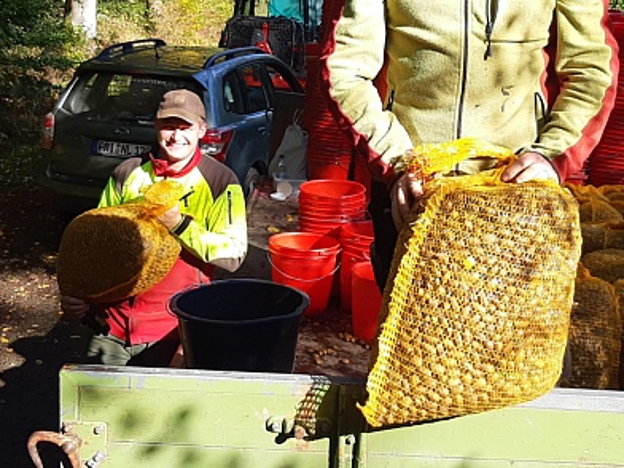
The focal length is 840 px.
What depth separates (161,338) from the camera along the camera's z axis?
331 centimetres

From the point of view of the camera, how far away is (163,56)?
26.7 ft

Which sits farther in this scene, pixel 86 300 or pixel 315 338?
pixel 315 338

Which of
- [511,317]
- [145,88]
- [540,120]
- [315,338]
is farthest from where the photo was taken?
[145,88]

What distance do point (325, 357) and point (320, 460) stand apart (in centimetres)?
234

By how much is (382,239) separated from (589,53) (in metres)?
0.83

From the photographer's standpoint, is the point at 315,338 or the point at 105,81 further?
the point at 105,81

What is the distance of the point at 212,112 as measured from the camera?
7.39 m

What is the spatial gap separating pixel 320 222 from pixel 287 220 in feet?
2.49

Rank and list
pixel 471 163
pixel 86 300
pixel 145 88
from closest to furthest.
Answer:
pixel 471 163, pixel 86 300, pixel 145 88

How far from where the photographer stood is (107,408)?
1881 millimetres

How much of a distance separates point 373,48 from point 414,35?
13 centimetres

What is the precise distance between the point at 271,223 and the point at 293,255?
3.67ft

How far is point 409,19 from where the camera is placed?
2.38m

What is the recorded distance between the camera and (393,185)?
2165mm

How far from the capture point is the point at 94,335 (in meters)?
3.32

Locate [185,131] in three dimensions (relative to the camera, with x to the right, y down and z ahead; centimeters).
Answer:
(-50, -41, 333)

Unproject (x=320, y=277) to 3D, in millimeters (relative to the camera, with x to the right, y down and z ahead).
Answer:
(55, 244, 4825)

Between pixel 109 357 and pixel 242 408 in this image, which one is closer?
pixel 242 408

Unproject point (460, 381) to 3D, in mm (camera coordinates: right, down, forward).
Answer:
(304, 297, 1718)

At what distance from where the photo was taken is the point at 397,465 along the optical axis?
187cm

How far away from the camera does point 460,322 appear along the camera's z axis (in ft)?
5.69

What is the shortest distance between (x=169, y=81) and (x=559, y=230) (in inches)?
241
